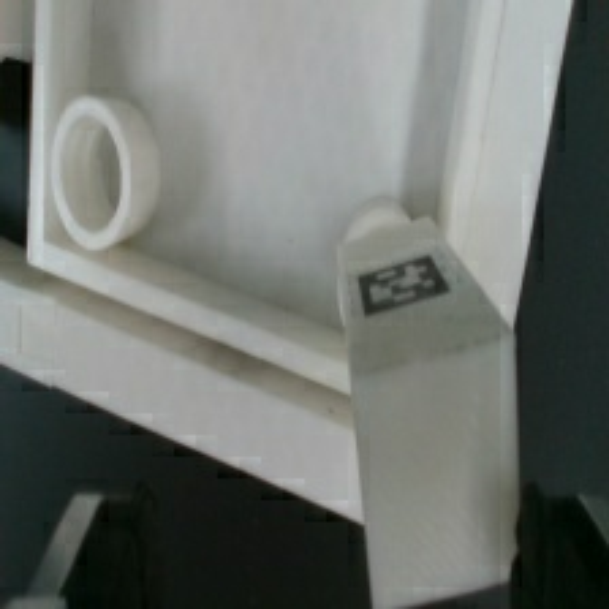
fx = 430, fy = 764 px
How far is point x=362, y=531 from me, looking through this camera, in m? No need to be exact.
0.20 m.
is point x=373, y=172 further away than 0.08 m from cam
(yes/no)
Yes.
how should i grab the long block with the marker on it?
grip it by its two long sides
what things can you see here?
a white ring, a pale panel with raised edges, a long white block with a black and white marker, and gripper fingers at the bottom.
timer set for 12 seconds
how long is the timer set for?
12 seconds
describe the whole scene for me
a pale, raised-edge panel lies at an angle over a dark surface, with a hollow ring at one corner. a long, light-coloured block with a square-patterned marker sits over another corner. dark gripper parts show at the bottom edges of the view.
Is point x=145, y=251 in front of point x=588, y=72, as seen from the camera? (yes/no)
No.
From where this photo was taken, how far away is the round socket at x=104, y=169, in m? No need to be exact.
0.19 m.
